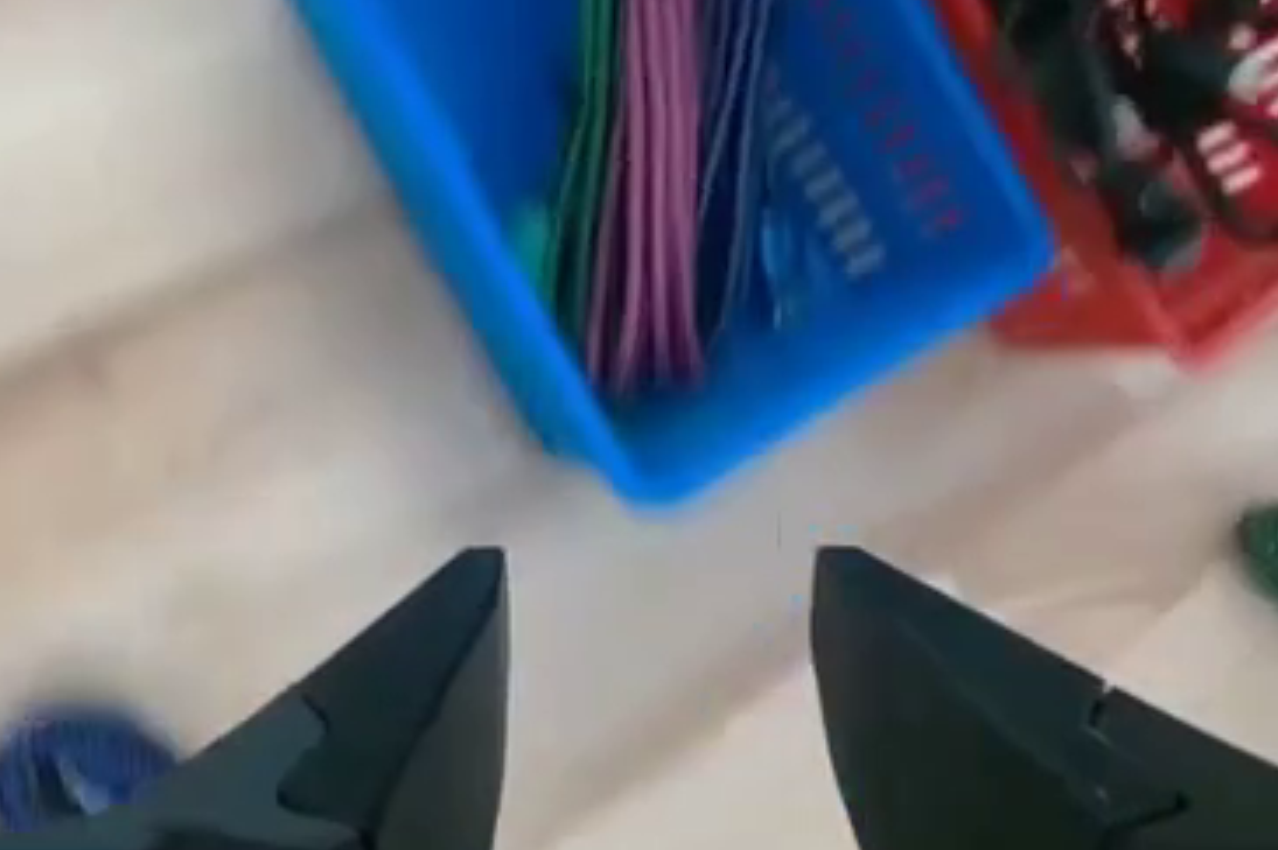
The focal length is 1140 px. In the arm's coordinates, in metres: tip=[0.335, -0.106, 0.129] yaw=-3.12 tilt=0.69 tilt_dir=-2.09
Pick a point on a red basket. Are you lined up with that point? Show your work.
Red basket: pixel (1097, 306)
Where the gripper would land if it went straight down: (355, 644)
Offset right in the image ≈ 0.152 m
Offset up in the image ≈ 0.074 m
Image right, in the arm's axes = (cos(yaw), sin(yaw)) = (cos(-3.12), sin(-3.12)) = (-1.000, -0.022)
Image up, in the arm's axes = (-sin(yaw), cos(yaw)) = (0.022, -1.000)
Move = offset right * image right + offset up * image up = 0.152 * (-1.000, -0.022) + 0.074 * (0.022, -1.000) = (-0.150, -0.077) m
Target = tip + move = (0.335, -0.106) + (-0.150, -0.077) = (0.185, -0.183) m
Distance to move = sqrt((-0.150)^2 + (-0.077)^2) = 0.169 m
Lined up (within 0.02 m)? 0.169 >= 0.02, so no
